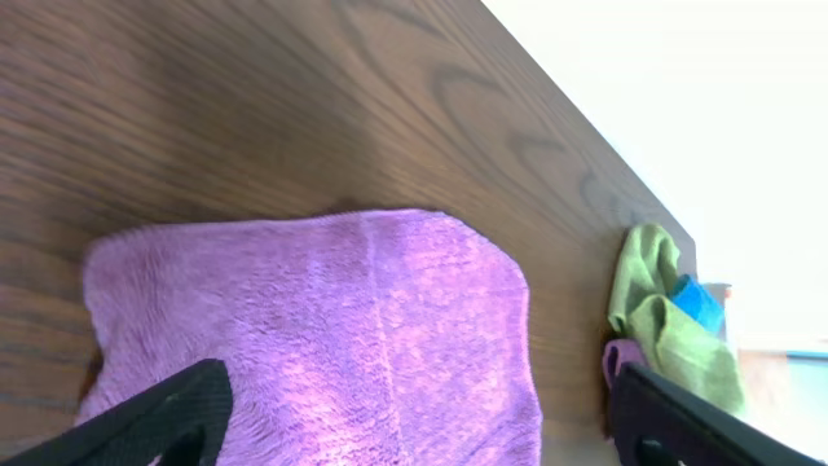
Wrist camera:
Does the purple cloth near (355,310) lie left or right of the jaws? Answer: left
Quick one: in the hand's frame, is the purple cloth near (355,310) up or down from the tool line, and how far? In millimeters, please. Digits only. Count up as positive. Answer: -65
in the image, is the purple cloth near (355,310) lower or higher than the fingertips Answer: higher
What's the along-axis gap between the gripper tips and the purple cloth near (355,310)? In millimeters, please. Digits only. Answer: 115
